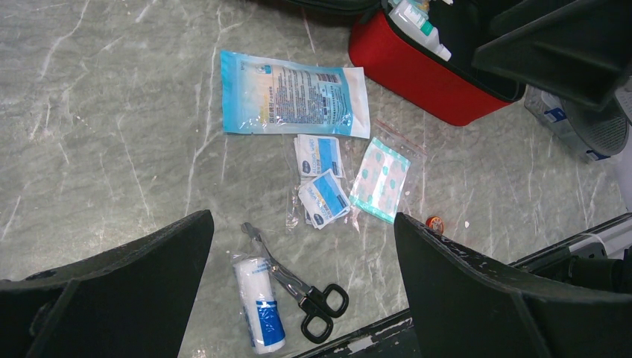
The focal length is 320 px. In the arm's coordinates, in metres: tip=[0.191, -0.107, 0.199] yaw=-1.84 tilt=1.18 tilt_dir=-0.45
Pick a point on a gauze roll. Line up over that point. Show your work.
Gauze roll: at (257, 300)
Spot straight below the gripper: (230, 242)
Error right in the image ~ 0.023 m
Error up in the image ~ -0.052 m
Image right, in the arm's axes = (cos(yaw), sin(yaw)) = (cos(-1.84), sin(-1.84)) = (-0.266, -0.964)
Image up, in the arm's axes = (-sin(yaw), cos(yaw)) = (0.964, -0.266)
Move = error right * image right + error up * image up = 0.023 * (-0.266, -0.964) + (-0.052) * (0.964, -0.266) = (-0.056, -0.008) m
Target = tip + move = (0.191, -0.107) + (-0.056, -0.008) = (0.135, -0.115) m
Distance to move = sqrt((-0.056)**2 + (-0.008)**2) = 0.057 m
Already lined up (within 0.02 m)? 0.057 >= 0.02, so no
